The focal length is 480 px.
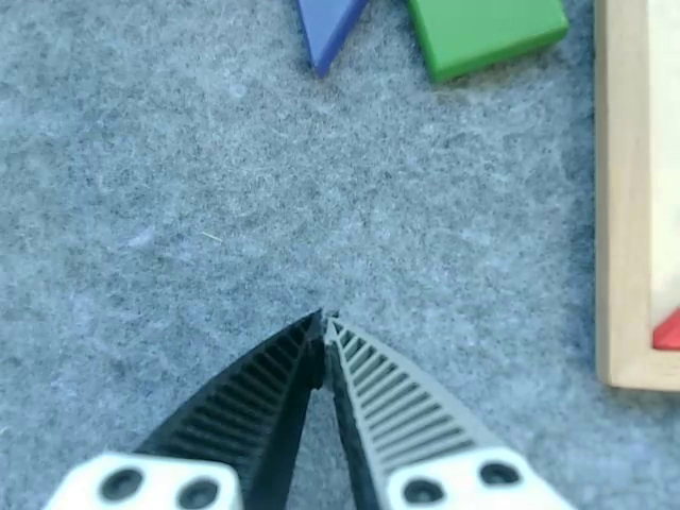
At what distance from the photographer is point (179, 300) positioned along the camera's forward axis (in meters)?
0.14

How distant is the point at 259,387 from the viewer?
0.10 m

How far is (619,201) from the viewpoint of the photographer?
0.382 feet

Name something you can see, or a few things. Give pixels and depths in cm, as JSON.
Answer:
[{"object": "green square", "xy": [483, 32], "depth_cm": 12.2}]

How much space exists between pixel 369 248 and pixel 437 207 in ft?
0.07

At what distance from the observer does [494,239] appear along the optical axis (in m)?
0.13

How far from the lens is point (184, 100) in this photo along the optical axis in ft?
0.47

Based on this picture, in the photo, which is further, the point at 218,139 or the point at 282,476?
the point at 218,139

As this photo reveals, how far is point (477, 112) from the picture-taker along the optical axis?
0.13 m

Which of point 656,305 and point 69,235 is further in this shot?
point 69,235

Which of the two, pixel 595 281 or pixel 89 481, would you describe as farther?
pixel 595 281

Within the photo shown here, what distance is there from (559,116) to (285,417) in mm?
103

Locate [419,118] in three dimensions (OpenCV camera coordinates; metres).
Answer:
(0.022, -0.038, 0.132)

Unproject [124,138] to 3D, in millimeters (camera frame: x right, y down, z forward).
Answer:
(-64, -35, 143)

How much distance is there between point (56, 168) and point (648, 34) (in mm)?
167

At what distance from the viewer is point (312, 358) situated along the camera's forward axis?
0.389 ft

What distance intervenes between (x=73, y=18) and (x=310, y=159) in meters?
0.09

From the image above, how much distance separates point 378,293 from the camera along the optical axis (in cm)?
13.1
